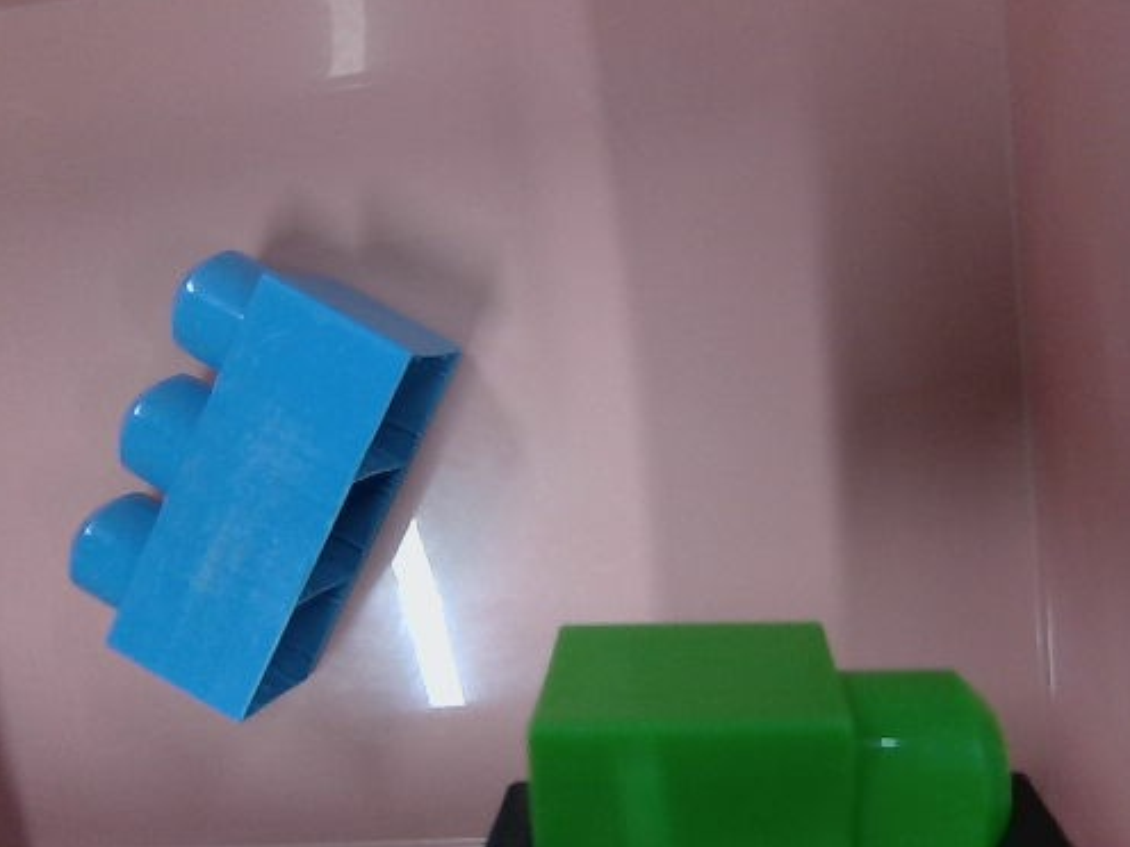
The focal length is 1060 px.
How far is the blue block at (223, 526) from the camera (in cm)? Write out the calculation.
Actual size: about 9.8 cm
Endpoints: (155, 673), (337, 285)
Size in pixels = sqrt((337 - 155)^2 + (673 - 285)^2) = 429 px
Depth = focal length * actual size / size in pixels = 1060 * 9.8 / 429 = 24.2 cm
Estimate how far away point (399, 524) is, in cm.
26.7
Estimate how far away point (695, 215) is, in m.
0.25
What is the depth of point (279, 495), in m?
0.23
